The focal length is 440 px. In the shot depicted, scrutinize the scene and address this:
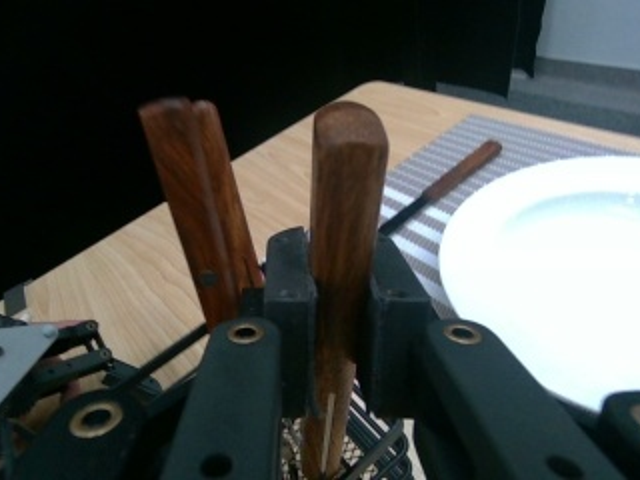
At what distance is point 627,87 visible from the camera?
5.260 ft

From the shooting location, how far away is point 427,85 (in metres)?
1.546

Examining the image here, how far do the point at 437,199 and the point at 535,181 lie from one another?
80 mm

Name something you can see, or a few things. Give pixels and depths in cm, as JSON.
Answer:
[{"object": "wooden handle", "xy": [345, 215], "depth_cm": 7.5}]

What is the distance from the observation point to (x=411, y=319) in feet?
0.251

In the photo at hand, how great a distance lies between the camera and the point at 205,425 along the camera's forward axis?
51 millimetres

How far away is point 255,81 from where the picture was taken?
4.264 ft

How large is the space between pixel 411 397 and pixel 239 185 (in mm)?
437

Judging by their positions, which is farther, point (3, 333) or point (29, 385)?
point (29, 385)

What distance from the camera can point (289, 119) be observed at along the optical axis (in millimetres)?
1437

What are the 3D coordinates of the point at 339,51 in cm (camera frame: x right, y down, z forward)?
(6.1, -62.9, 145.0)

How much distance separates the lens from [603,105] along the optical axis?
160.0 cm

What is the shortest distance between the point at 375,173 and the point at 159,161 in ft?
0.293

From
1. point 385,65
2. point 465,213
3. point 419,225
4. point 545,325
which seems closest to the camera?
point 545,325

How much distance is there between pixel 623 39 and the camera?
154.5 cm

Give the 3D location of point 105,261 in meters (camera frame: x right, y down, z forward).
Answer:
(-0.225, 0.022, 0.440)

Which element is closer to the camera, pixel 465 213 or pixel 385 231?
pixel 465 213

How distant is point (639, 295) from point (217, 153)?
27.2 cm
